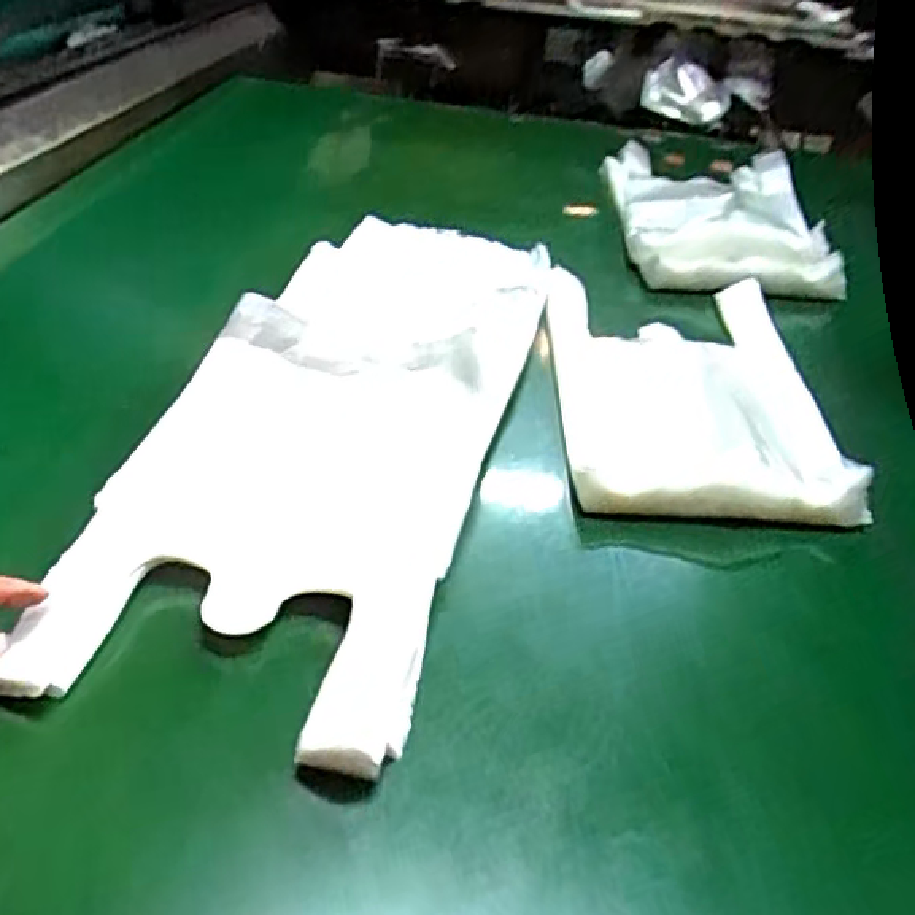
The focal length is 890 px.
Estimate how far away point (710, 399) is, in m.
0.682
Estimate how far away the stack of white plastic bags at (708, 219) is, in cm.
97.3
